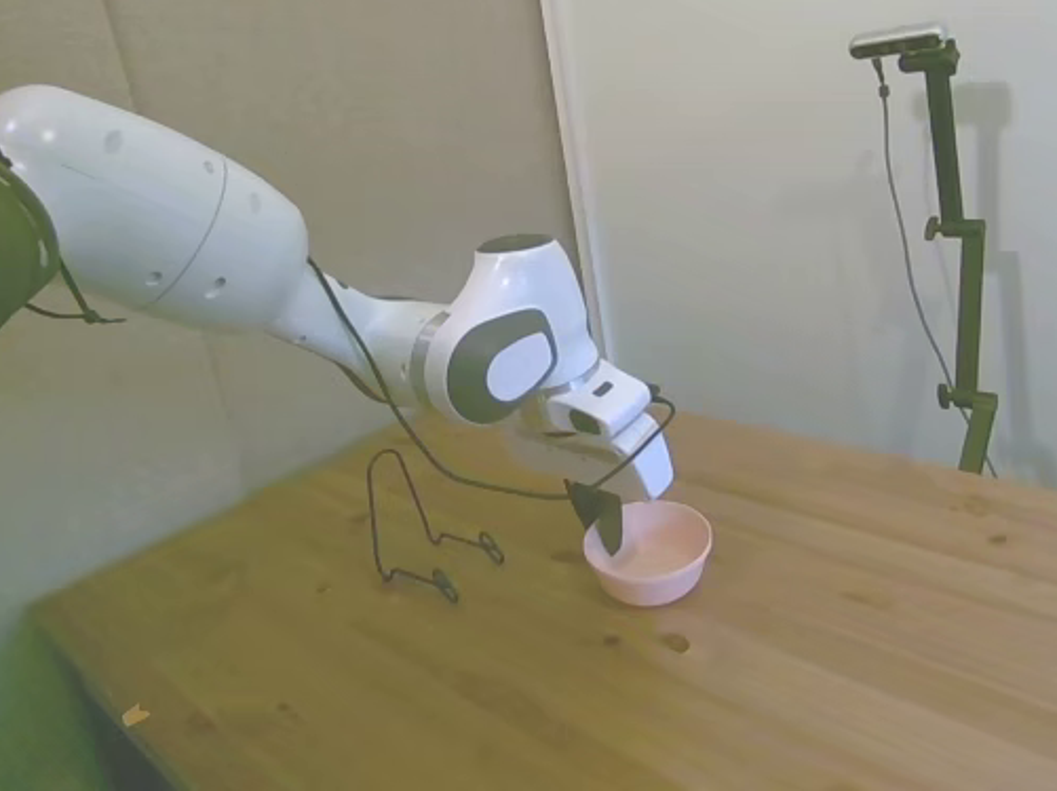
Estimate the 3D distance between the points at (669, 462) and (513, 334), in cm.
20.2
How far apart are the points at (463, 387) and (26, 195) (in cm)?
31.9
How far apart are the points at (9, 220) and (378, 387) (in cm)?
36.1
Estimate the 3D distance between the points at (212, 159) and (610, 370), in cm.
39.3
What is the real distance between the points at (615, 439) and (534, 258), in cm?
17.4
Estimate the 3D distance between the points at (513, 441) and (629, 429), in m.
0.168
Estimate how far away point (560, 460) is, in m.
0.813
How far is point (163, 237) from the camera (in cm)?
46.1
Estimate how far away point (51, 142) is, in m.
0.425
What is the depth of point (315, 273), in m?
0.664
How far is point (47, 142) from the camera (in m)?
0.424
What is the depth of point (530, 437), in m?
0.832
